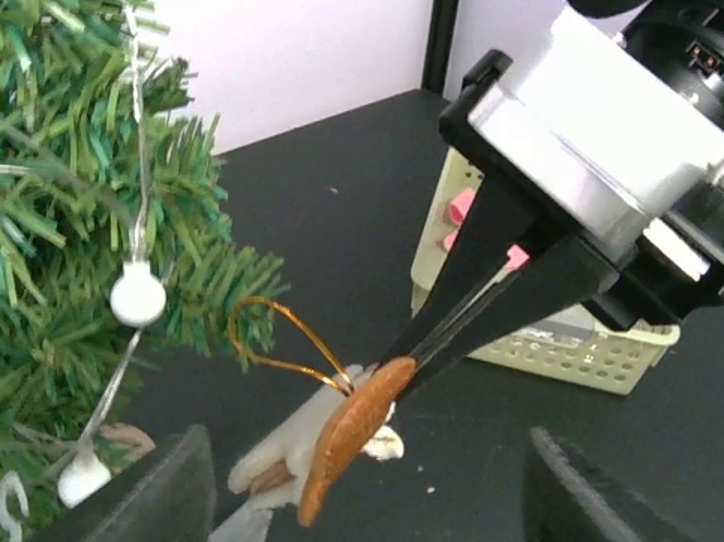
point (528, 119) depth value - 11.4 centimeters
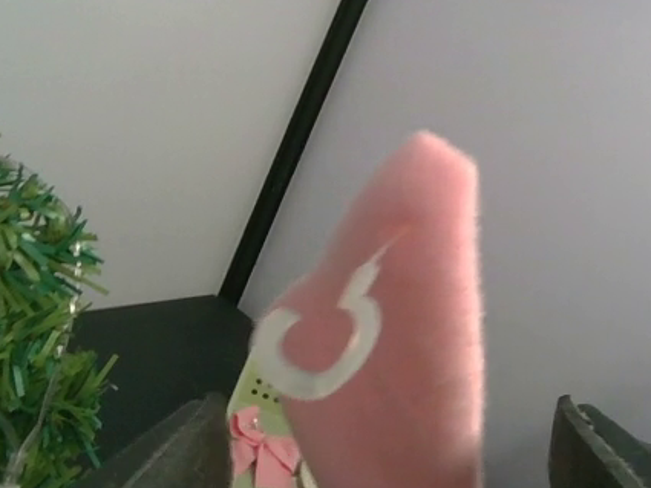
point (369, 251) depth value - 8.0 centimeters
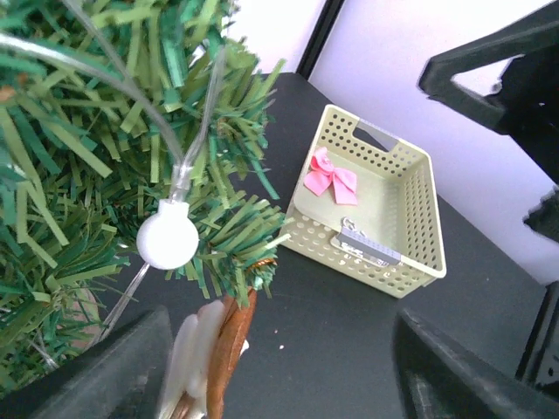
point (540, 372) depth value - 46.9 centimeters
